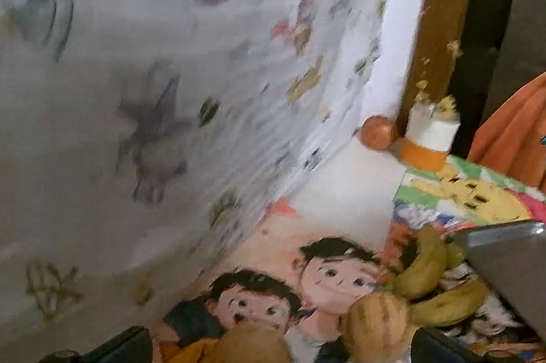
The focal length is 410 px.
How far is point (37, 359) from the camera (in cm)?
15.5
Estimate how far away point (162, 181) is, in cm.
19.7
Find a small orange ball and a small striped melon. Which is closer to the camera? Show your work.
Small orange ball: pixel (378, 132), depth ≈ 64.5 cm
Small striped melon: pixel (377, 323), depth ≈ 25.4 cm
Comparison: 25.4 < 64.5
Closer: small striped melon
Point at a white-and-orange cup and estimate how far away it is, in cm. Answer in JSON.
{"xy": [431, 136], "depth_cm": 58.7}
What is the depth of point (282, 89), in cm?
28.1
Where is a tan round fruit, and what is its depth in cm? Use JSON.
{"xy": [248, 359], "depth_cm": 22.0}
